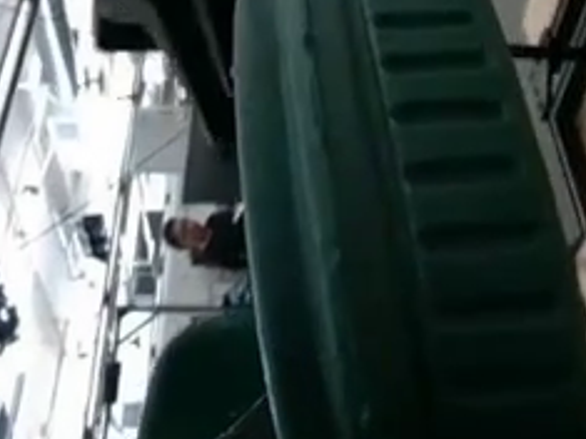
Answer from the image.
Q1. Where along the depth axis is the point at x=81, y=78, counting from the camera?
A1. 4.75m.

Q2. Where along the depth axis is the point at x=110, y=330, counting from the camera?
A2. 4.53m.

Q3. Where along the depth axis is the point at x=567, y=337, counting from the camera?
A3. 0.06m.

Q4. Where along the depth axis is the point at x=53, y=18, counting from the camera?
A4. 4.80m.

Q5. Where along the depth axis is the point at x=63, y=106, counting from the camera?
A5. 4.72m.

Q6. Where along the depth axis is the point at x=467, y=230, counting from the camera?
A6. 0.07m.

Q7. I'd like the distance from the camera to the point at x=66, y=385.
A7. 4.56m.

